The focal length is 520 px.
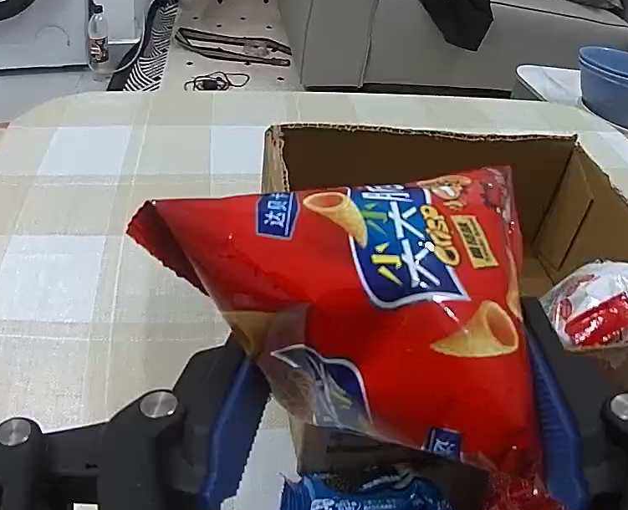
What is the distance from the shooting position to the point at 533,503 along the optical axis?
0.206 meters

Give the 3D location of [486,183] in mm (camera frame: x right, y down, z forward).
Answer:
(38, -16, 110)

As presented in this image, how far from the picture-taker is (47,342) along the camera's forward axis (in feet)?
1.019

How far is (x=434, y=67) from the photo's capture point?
1812mm

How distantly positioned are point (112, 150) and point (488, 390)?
0.468 m

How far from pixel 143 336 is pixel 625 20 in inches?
102.06

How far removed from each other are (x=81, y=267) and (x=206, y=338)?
11.6 cm

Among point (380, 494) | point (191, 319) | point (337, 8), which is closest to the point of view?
point (380, 494)

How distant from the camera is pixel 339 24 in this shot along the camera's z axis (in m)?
1.631

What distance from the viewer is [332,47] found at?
5.565 feet

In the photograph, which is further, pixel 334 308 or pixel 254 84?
pixel 254 84

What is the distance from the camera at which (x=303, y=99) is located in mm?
592

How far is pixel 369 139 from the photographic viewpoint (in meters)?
0.309

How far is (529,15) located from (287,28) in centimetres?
103.2

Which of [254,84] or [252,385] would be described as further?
[254,84]

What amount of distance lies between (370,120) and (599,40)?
75.18 inches

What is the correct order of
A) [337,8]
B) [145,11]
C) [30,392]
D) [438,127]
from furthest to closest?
[145,11] > [337,8] > [438,127] > [30,392]

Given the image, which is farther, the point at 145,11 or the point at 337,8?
the point at 145,11

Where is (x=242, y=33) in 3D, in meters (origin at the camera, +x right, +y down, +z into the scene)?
(-0.354, -0.996, 2.189)

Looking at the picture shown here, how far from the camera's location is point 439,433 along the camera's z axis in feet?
0.319

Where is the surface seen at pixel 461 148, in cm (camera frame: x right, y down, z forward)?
(9.6, -7.0, 32.3)

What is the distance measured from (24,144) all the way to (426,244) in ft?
1.647

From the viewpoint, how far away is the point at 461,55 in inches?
70.43
